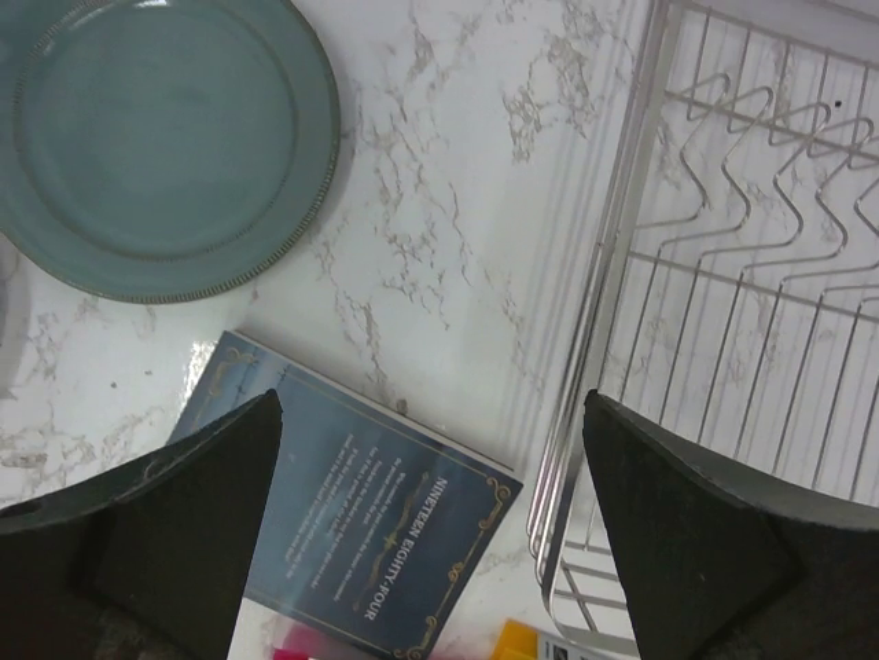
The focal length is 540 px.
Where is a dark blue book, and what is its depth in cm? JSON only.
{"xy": [382, 516], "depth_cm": 34.1}
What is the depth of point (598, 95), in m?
0.372
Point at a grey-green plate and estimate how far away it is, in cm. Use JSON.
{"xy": [169, 127], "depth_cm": 34.2}
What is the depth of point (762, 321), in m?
0.385
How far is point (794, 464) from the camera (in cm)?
38.9
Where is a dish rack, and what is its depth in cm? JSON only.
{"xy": [728, 322], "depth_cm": 38.2}
